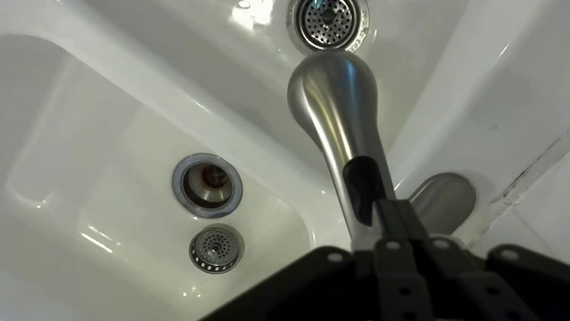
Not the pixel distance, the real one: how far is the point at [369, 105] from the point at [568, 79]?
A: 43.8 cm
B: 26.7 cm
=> B: 26.7 cm
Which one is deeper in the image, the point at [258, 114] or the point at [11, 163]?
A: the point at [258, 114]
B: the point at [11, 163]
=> B: the point at [11, 163]
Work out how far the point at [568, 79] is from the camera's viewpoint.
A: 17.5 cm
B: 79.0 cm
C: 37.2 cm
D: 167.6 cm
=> C: 37.2 cm
